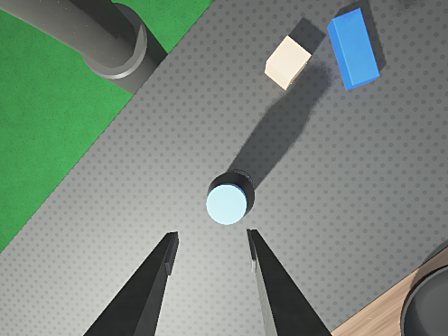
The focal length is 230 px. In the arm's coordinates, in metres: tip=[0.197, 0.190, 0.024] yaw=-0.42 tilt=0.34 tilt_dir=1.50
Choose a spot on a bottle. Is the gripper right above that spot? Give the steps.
Bottle: at (230, 197)
Where the gripper would land: (225, 210)
Error right in the picture ~ 0.004 m
Error up in the picture ~ 0.010 m
Picture right, in the arm's axes = (cos(yaw), sin(yaw)) = (cos(-0.42), sin(-0.42)) = (0.913, -0.408)
Picture up, in the arm's axes = (-sin(yaw), cos(yaw)) = (0.408, 0.913)
Move = error right * picture right + error up * picture up = 0.004 * (0.913, -0.408) + 0.010 * (0.408, 0.913) = (0.008, 0.007) m
Goal = tip + move = (0.197, 0.190) + (0.008, 0.007) = (0.205, 0.197) m
Distance to move = sqrt(0.008**2 + 0.007**2) = 0.011 m
Lined up (within 0.02 m)? 0.011 < 0.02, so yes
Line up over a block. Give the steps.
Block: at (352, 49)
Where the gripper would land: (225, 210)
Error right in the picture ~ 0.136 m
Error up in the picture ~ 0.157 m
Picture right, in the arm's axes = (cos(yaw), sin(yaw)) = (cos(-0.42), sin(-0.42)) = (0.913, -0.408)
Picture up, in the arm's axes = (-sin(yaw), cos(yaw)) = (0.408, 0.913)
Move = error right * picture right + error up * picture up = 0.136 * (0.913, -0.408) + 0.157 * (0.408, 0.913) = (0.188, 0.088) m
Goal = tip + move = (0.197, 0.190) + (0.188, 0.088) = (0.385, 0.278) m
Distance to move = sqrt(0.188**2 + 0.088**2) = 0.208 m
Lined up to begin with (within 0.02 m)? 0.208 >= 0.02, so no
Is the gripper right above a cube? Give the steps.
Cube: at (286, 62)
Where the gripper would land: (225, 210)
Error right in the picture ~ 0.061 m
Error up in the picture ~ 0.142 m
Picture right, in the arm's axes = (cos(yaw), sin(yaw)) = (cos(-0.42), sin(-0.42)) = (0.913, -0.408)
Picture up, in the arm's axes = (-sin(yaw), cos(yaw)) = (0.408, 0.913)
Move = error right * picture right + error up * picture up = 0.061 * (0.913, -0.408) + 0.142 * (0.408, 0.913) = (0.114, 0.105) m
Goal = tip + move = (0.197, 0.190) + (0.114, 0.105) = (0.311, 0.295) m
Distance to move = sqrt(0.114**2 + 0.105**2) = 0.155 m
Lined up (within 0.02 m)? 0.155 >= 0.02, so no
